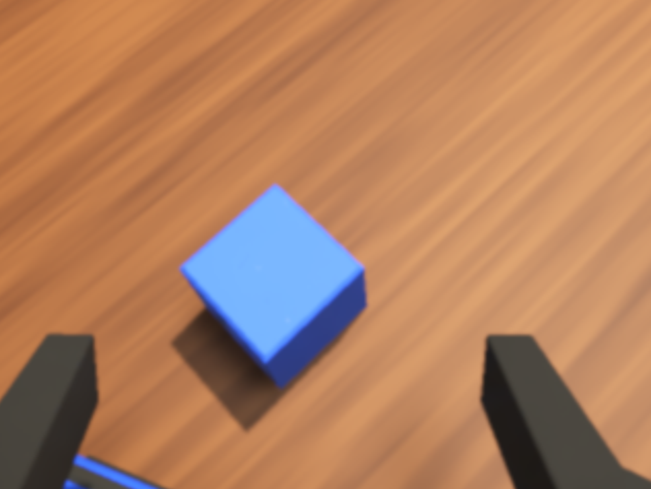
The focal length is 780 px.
Taking depth into account, the surface at column 493, row 71 and the block located at column 279, row 283 are ten centimetres apart.
The camera is separated from the block located at column 279, row 283 by seventeen centimetres.
The range from the camera to the surface at column 493, row 71 is twenty-two centimetres.
The surface at column 38, row 139 has a depth from the camera of twenty-two centimetres.
In this image, the depth of the surface at column 472, row 108 is roughly twenty-two centimetres.
From the viewpoint of this photo, the surface at column 118, row 141 is twenty-two centimetres away.
